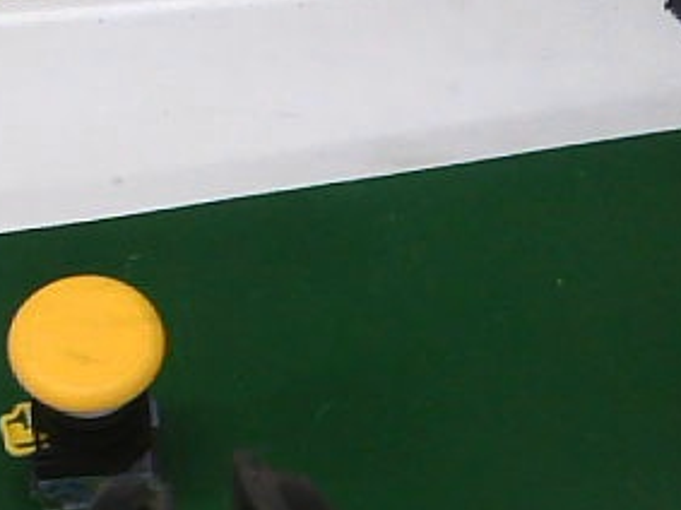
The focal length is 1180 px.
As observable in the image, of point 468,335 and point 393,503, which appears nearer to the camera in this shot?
point 393,503

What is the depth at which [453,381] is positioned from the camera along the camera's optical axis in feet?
1.226

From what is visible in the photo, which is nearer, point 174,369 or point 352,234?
point 174,369

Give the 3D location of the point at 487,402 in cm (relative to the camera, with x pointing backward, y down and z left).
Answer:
(-37.1, 4.6, -4.5)

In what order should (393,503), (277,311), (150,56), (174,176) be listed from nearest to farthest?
(393,503) < (277,311) < (174,176) < (150,56)

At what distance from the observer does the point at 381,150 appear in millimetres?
513

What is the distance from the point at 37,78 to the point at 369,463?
253mm

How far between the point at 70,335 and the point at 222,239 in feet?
0.375

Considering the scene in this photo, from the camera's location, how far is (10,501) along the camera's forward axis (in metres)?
0.329

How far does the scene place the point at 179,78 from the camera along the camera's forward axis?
52.1 cm

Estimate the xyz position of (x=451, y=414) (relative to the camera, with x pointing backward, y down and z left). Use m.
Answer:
(-0.366, 0.049, -0.033)

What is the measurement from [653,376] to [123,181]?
0.223 meters

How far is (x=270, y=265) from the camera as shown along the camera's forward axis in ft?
1.275

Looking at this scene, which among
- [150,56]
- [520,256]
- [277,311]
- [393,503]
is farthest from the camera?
[150,56]

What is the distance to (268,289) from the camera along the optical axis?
15.08 inches

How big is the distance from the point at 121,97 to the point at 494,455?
0.798 ft

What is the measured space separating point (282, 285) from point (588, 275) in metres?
0.101

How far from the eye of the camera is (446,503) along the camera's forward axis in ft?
1.146

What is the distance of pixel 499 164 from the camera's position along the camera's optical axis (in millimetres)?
426

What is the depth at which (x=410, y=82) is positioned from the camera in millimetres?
538

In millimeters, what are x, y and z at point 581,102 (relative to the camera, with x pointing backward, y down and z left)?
(-545, -68, -106)

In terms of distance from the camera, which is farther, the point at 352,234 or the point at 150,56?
the point at 150,56

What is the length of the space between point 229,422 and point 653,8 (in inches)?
13.29
